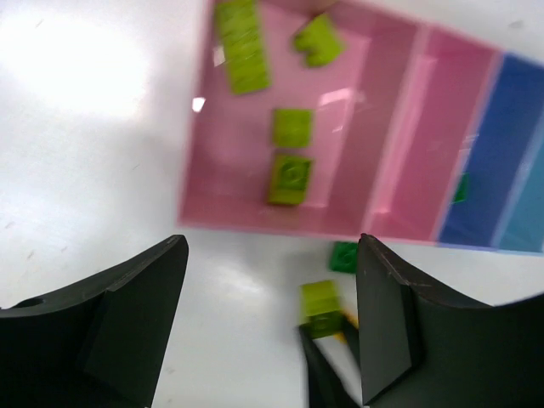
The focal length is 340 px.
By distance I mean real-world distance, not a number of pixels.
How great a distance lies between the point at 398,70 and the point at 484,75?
0.074 m

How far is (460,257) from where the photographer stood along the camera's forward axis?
42.2 cm

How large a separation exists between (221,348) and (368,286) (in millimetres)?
284

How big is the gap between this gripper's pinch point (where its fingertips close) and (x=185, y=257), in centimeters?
3.4

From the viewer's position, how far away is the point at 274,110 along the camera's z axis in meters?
0.290

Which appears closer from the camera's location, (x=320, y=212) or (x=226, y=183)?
(x=226, y=183)

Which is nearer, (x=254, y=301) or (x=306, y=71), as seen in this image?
(x=306, y=71)

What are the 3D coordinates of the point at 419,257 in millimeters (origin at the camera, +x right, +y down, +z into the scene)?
(177, 60, 400)

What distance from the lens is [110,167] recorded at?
0.271 m

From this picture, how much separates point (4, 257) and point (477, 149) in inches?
17.50

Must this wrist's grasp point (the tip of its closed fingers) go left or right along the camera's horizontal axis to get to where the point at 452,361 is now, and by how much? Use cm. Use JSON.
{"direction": "right", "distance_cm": 3.6}

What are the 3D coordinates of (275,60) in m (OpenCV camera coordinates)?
(0.003, -0.123, 0.281)

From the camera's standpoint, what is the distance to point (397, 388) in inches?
3.31

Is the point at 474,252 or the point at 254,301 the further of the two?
the point at 474,252

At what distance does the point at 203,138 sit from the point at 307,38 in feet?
0.376

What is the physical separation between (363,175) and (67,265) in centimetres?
26.1

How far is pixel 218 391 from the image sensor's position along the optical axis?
371 millimetres

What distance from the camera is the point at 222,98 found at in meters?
0.277

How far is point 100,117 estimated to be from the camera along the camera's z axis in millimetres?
258

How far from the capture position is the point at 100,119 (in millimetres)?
258

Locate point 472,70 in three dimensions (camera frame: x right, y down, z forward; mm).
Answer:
(162, -111, 268)

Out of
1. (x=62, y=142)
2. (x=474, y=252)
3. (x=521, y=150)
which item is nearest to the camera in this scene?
(x=62, y=142)

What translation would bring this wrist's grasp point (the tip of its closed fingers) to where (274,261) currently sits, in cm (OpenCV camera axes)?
(0.9, 3.9, 19.3)

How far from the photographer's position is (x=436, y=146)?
0.296m

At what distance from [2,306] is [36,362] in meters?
0.285

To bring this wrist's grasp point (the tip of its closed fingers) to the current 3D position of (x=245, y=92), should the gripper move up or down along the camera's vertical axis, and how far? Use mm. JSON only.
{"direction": "up", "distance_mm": 107}

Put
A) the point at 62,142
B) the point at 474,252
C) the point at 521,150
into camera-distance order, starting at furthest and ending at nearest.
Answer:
the point at 474,252
the point at 521,150
the point at 62,142
